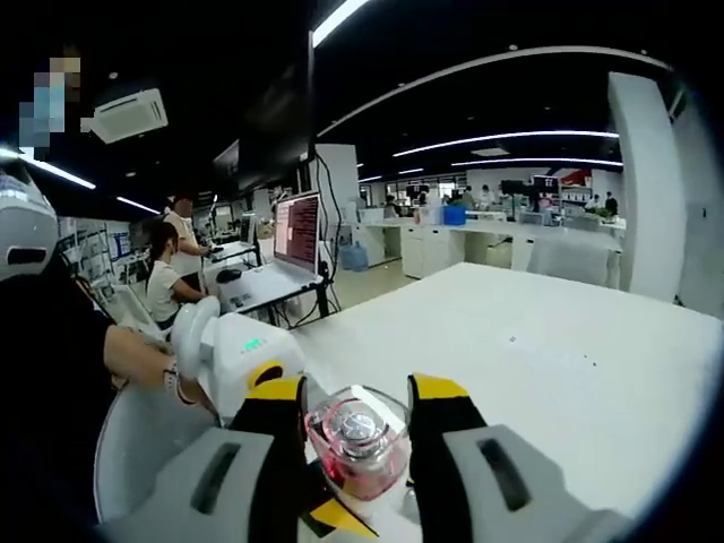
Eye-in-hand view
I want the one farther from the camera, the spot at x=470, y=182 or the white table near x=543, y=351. spot at x=470, y=182
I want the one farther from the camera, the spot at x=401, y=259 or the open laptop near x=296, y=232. spot at x=401, y=259
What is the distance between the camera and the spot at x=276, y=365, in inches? 5.1
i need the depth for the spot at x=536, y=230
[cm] 206.5
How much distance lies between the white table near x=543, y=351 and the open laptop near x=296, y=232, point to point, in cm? 73.7
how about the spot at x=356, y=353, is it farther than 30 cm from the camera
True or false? true
